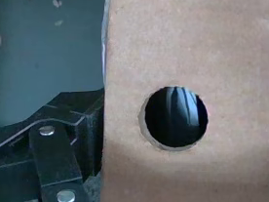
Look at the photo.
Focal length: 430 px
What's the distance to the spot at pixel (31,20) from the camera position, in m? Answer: That's 0.447 metres.
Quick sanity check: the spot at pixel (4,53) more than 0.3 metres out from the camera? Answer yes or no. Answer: Yes
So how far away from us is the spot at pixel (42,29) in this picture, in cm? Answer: Roughly 44.8 centimetres from the viewpoint.
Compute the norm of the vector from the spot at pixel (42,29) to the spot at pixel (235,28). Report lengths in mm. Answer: It comes to 358 millimetres.
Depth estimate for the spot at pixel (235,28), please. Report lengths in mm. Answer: It's 118 millimetres away.
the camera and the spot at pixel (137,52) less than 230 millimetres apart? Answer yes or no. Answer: Yes
